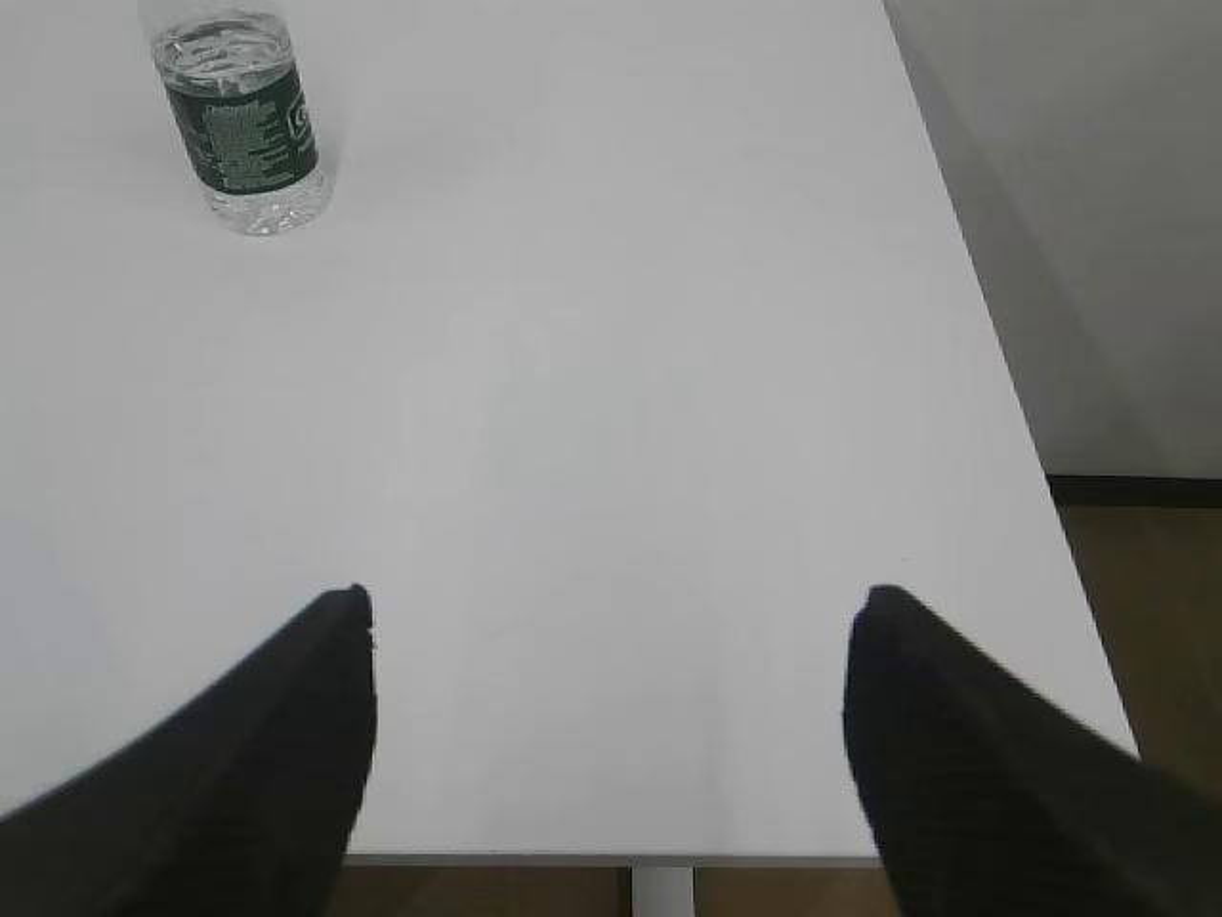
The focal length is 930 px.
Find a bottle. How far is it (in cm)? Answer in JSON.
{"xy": [222, 52], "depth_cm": 41.5}
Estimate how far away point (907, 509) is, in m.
0.40
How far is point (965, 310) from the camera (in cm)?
47.0
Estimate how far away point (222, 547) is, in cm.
37.3
